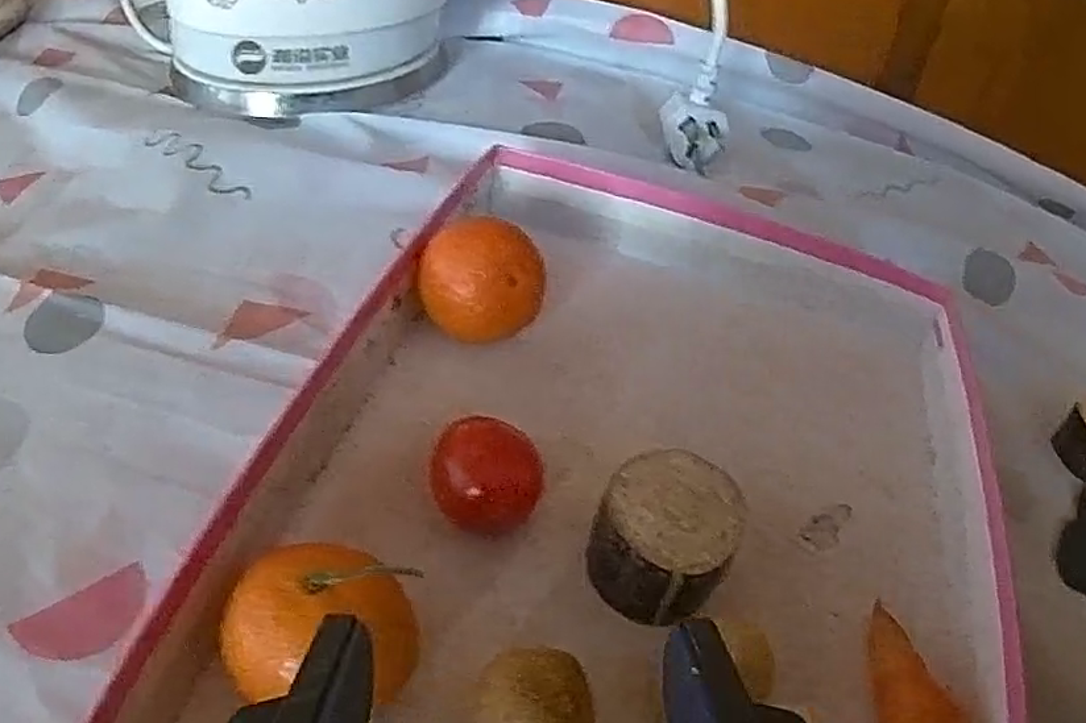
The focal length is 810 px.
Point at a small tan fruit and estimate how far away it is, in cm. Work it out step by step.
Position in the image: (535, 706)
Opposite edges: (471, 710), (595, 710)
Size in pixels = 595 - 471 = 124 px
Real size ≈ 2.5 cm
Depth = focal length · real size / size in pixels = 810 · 2.5 / 124 = 16.3 cm
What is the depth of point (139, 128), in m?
0.329
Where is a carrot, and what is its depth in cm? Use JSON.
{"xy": [924, 703], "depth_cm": 16.7}
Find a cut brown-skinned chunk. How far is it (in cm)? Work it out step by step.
Position in the image: (667, 519)
Opposite edges: (623, 616), (703, 457)
Size in pixels = √((703 - 623)² + (616 - 457)²) = 178 px
Real size ≈ 4.3 cm
Depth = focal length · real size / size in pixels = 810 · 4.3 / 178 = 19.6 cm
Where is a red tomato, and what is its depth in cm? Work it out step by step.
Position in the image: (485, 473)
Opposite edges: (432, 450), (538, 503)
Size in pixels = √((538 - 432)² + (503 - 450)²) = 119 px
Real size ≈ 2.9 cm
Depth = focal length · real size / size in pixels = 810 · 2.9 / 119 = 19.7 cm
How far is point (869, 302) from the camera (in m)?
0.285
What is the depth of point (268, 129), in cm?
34.6
